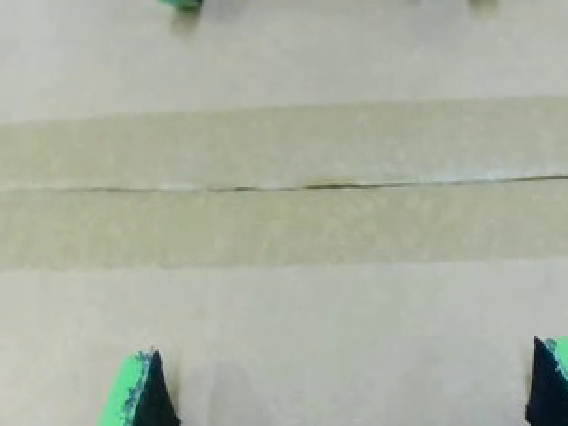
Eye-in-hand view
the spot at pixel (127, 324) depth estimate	17.4 centimeters
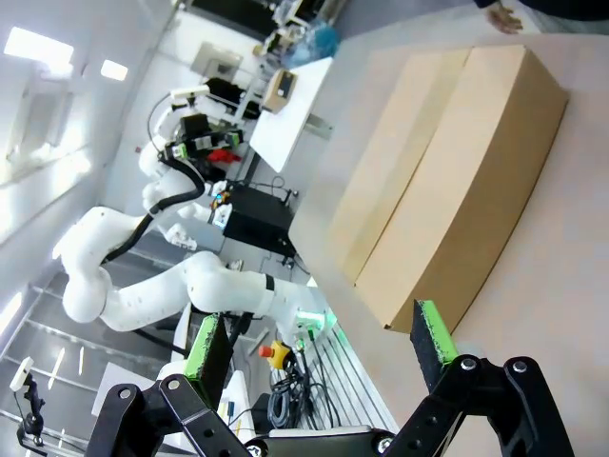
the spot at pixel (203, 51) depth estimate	469.1 centimeters
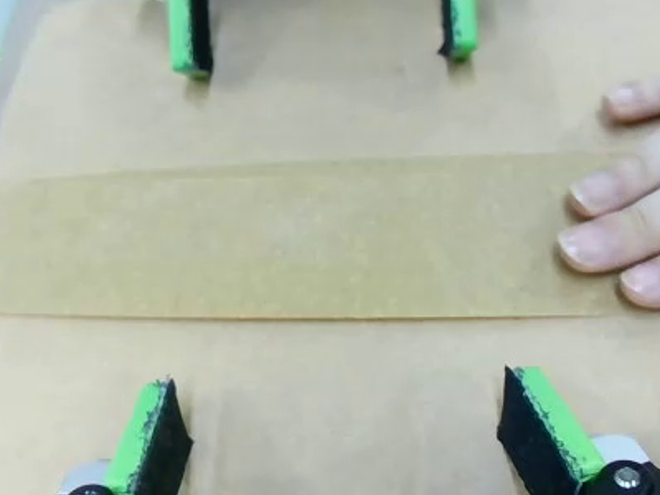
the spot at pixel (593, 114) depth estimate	19.1 centimeters
